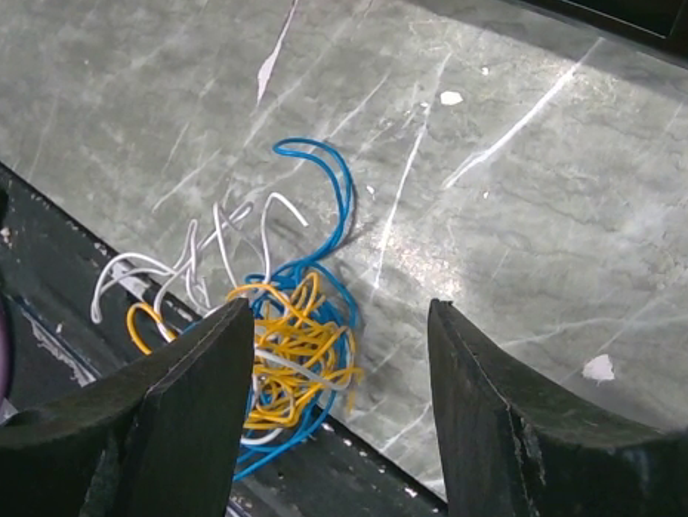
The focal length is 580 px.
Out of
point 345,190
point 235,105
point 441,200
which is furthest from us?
point 235,105

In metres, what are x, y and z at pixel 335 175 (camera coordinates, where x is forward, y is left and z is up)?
(0.236, 0.004, 0.034)

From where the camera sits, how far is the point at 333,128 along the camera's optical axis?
236mm

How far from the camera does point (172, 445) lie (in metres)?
0.088

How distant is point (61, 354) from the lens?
12.74 inches

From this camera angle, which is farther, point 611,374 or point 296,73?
point 296,73

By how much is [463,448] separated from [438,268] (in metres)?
0.123

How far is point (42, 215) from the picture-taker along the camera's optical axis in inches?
13.29

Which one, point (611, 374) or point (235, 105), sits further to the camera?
point (235, 105)

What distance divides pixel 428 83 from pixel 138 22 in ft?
0.551

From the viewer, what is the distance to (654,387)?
178 millimetres

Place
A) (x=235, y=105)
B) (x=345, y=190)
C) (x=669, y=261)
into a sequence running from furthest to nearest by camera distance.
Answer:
(x=235, y=105) > (x=345, y=190) > (x=669, y=261)

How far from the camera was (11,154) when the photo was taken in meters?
0.355

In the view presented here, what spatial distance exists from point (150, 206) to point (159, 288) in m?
0.041

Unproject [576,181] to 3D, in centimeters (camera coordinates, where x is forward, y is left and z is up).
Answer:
(18.8, -7.6, 2.5)

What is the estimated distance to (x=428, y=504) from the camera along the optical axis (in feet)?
0.716

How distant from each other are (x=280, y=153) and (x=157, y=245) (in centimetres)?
8.6

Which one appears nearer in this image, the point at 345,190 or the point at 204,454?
the point at 204,454

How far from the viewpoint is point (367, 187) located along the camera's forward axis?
0.228 m

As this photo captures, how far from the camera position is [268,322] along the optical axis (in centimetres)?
20.1

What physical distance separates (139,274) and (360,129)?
0.465ft

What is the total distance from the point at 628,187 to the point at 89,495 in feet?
0.566

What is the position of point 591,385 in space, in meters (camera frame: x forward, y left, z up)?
(0.187, -0.080, -0.041)
